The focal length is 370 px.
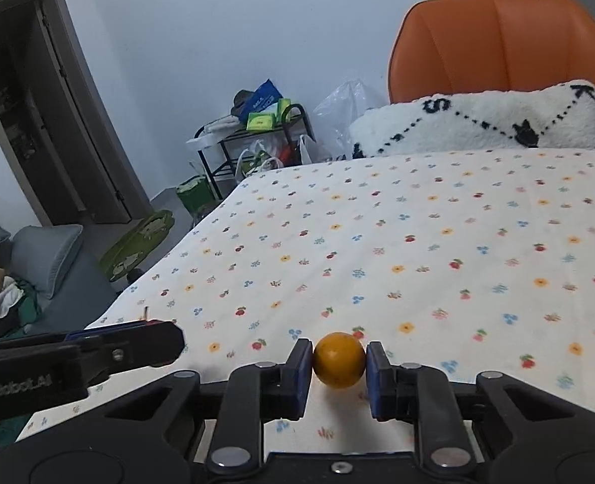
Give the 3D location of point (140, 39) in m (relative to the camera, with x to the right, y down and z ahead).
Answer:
(-1.033, -1.282, 2.000)

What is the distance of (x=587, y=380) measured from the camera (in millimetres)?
119

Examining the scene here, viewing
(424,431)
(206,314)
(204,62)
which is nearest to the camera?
(424,431)

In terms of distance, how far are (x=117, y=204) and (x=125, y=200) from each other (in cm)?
8.4

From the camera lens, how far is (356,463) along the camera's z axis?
2.14 inches

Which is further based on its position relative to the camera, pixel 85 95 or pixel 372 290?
pixel 85 95

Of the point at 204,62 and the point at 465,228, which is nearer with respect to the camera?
the point at 465,228

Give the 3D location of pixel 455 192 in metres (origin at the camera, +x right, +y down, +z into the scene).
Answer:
(0.125, -0.041, 0.279)

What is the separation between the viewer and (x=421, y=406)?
0.244 feet

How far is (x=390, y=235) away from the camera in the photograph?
25.7cm

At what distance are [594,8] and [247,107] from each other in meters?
1.710

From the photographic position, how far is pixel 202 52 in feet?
6.253

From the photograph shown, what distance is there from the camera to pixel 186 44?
1.911 metres

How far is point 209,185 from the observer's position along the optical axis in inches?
85.10

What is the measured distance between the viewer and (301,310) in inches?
8.83

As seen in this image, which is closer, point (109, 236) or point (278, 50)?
point (278, 50)

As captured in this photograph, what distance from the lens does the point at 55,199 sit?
315.9cm

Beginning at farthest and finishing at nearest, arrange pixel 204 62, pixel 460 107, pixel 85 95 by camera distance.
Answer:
pixel 85 95 → pixel 204 62 → pixel 460 107

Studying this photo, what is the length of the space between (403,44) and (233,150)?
4.893ft

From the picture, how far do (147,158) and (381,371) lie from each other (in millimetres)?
2805

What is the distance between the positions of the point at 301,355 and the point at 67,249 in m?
1.469

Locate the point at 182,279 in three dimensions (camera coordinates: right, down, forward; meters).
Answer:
(-0.096, 0.031, 0.303)

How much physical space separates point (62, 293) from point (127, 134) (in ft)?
5.071
